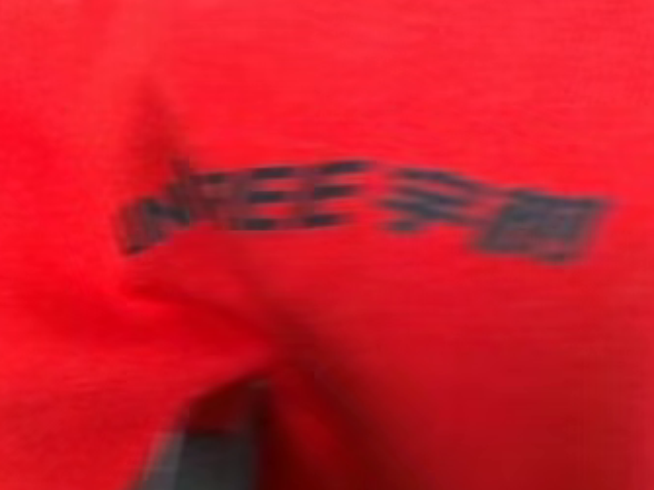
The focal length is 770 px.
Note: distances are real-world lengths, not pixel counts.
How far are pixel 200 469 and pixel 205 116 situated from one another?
0.120 feet

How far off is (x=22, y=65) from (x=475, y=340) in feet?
0.228

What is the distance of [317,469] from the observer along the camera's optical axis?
0.080 metres

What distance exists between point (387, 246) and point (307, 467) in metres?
0.027

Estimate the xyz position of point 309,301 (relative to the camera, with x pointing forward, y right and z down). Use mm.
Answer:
(74, -2, 6)

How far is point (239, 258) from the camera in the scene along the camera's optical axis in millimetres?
79

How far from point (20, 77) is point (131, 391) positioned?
0.142 feet

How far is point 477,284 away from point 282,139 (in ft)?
0.082

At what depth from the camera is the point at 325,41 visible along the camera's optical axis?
8.1 cm

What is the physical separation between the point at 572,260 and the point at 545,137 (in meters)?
0.013

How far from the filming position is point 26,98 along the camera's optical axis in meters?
0.099

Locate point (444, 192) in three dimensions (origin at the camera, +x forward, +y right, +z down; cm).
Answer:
(7.1, 1.1, -0.5)

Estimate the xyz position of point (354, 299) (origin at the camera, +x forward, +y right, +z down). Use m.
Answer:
(0.073, 0.003, 0.005)

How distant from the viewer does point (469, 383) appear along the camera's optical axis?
67mm

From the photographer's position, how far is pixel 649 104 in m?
0.075

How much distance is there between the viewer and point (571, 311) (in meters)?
0.066

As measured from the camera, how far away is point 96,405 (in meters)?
0.094

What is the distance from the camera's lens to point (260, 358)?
0.267ft
